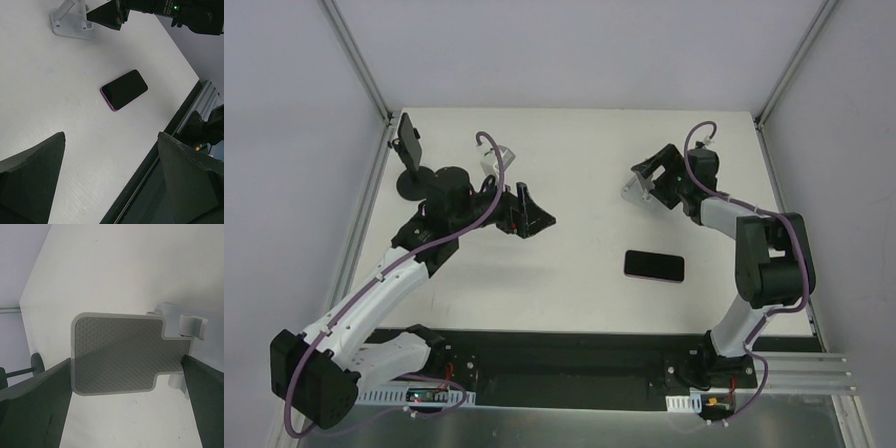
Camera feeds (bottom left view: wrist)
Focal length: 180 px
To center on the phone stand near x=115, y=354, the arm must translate left.
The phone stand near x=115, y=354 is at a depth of 135mm.
